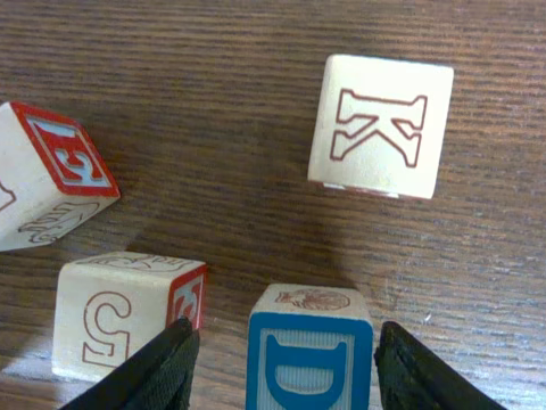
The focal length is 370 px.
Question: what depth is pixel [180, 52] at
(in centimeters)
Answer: I'd estimate 12.4 centimeters.

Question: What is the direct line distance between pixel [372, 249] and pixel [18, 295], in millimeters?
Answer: 125 millimeters

